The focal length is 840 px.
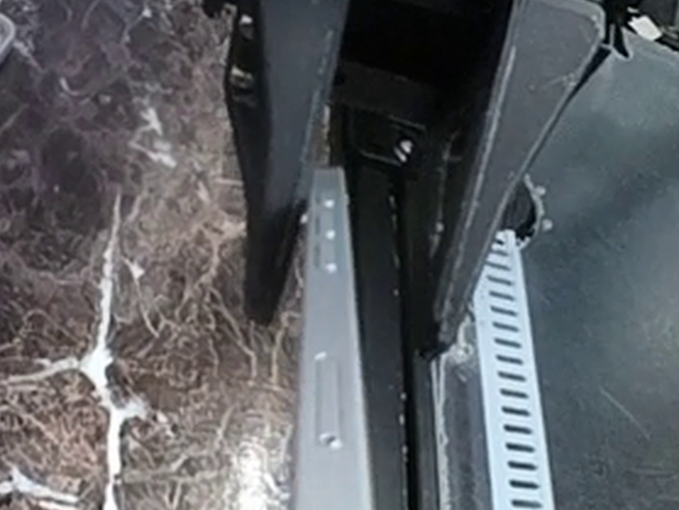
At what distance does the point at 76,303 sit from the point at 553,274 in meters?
0.297

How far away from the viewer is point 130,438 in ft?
1.161

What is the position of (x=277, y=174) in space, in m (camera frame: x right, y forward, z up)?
(-0.012, 0.155, 0.015)

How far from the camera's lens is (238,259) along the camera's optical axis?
1.423 feet

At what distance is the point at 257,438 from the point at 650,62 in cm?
58.3

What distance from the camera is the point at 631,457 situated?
46.0cm

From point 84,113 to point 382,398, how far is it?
22.3 centimetres

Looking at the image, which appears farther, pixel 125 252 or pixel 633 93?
pixel 633 93

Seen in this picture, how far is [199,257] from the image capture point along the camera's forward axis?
424 mm

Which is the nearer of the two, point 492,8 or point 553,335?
point 492,8

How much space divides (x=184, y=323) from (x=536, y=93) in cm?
26.6

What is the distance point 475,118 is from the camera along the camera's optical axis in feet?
0.550

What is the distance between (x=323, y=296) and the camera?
0.384 feet

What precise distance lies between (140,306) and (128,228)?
0.045 meters

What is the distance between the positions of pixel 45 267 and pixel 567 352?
30.0 centimetres

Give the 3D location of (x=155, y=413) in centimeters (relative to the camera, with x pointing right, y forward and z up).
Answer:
(-8.2, 36.6, -7.2)

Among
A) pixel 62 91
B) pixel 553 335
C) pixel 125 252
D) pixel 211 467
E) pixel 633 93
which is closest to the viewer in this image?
pixel 211 467

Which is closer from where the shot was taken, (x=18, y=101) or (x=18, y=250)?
(x=18, y=250)

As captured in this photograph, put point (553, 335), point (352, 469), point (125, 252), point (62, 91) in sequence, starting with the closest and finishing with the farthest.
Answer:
point (352, 469), point (125, 252), point (62, 91), point (553, 335)

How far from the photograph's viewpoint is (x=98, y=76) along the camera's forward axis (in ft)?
1.535

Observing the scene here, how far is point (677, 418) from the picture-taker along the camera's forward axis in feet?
1.623

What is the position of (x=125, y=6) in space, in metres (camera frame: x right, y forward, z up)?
(-0.138, 0.511, 0.159)

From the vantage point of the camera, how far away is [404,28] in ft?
0.581
